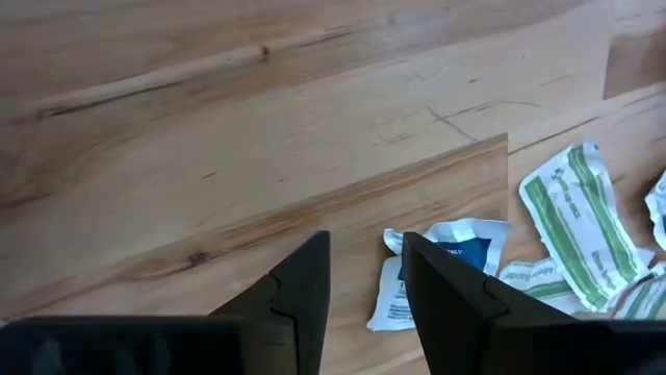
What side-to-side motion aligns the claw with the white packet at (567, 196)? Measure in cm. right 7.5 centimetres
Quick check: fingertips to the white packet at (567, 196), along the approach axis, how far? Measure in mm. about 18 millimetres
